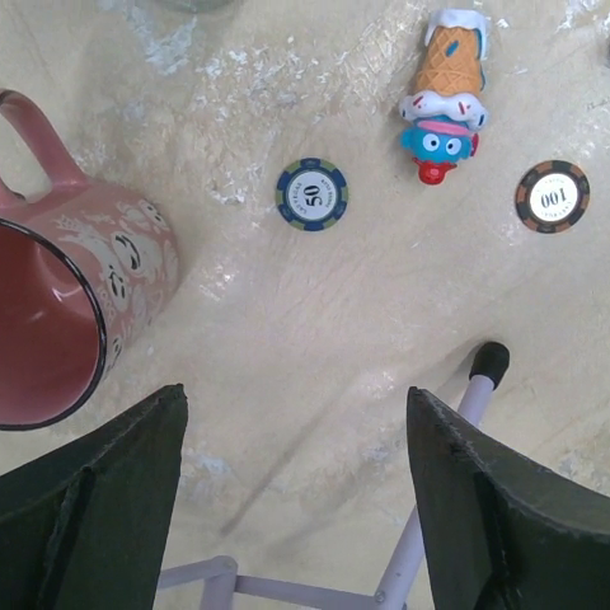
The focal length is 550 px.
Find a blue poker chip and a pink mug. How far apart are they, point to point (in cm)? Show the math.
Blue poker chip: at (310, 189), depth ~ 29.9 cm
Pink mug: at (26, 282), depth ~ 25.3 cm
Difference across the image ~ 14.2 cm
Depth difference = 29.9 - 25.3 = 4.6 cm
Total distance = sqrt(difference across the image**2 + depth difference**2) = sqrt(14.2**2 + 4.6**2) = 14.9 cm
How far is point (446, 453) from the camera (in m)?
0.103
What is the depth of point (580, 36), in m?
0.275
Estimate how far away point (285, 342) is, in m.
0.333
